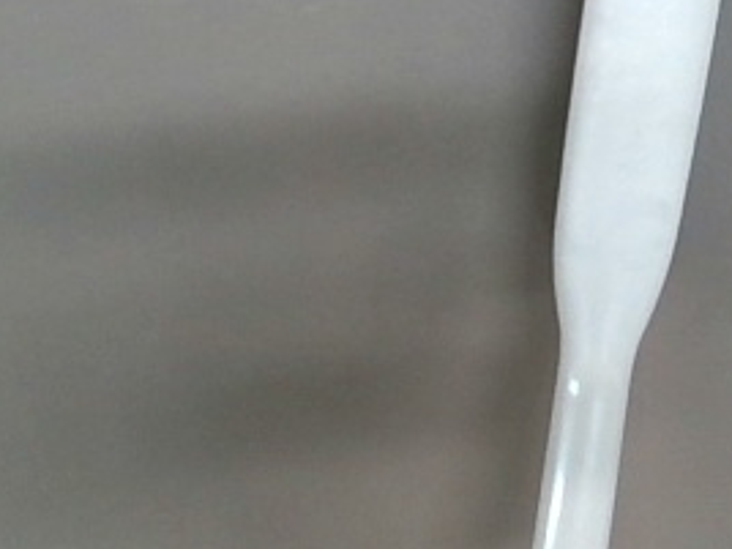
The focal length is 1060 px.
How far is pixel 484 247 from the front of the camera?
37.3 cm

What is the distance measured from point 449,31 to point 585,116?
0.064 m

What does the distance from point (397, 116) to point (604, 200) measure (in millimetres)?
85

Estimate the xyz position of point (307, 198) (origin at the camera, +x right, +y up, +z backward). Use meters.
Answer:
(-0.019, 0.027, -0.377)

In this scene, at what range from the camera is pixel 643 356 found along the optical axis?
1.242 ft

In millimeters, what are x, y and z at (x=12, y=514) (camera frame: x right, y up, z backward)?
(-135, -93, -434)

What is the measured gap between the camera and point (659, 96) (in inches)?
11.77

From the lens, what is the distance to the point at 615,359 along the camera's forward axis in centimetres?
33.0

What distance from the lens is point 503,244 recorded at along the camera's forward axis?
1.217 ft

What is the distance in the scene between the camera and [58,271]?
39.9 centimetres

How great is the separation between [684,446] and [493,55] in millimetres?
163

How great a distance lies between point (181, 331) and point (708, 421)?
0.649ft

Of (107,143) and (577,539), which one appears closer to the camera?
(577,539)

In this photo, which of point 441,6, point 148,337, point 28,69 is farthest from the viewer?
point 148,337

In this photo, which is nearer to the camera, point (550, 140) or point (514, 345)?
point (550, 140)

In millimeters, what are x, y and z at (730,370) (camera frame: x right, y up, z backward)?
(134, -35, -376)

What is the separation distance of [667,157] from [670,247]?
0.100ft

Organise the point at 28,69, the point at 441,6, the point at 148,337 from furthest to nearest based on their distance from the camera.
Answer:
the point at 148,337 > the point at 28,69 > the point at 441,6

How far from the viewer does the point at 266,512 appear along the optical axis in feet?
1.380

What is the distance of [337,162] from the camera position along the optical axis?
14.60 inches

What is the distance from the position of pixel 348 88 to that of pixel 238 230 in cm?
6.6

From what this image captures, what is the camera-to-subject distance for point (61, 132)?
38.1 cm

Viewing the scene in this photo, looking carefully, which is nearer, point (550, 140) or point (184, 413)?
point (550, 140)
